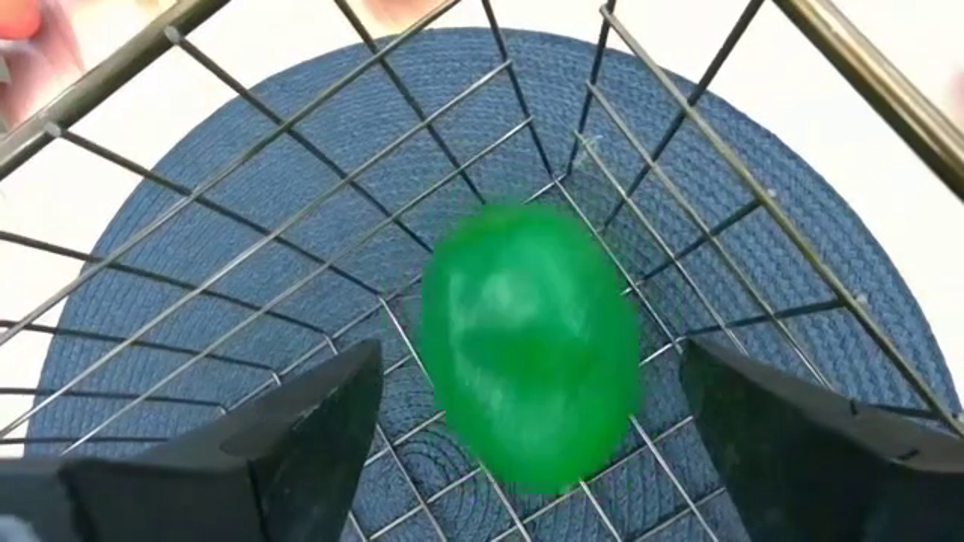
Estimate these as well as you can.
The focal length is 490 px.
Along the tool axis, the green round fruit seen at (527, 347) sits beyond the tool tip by 0.8cm.
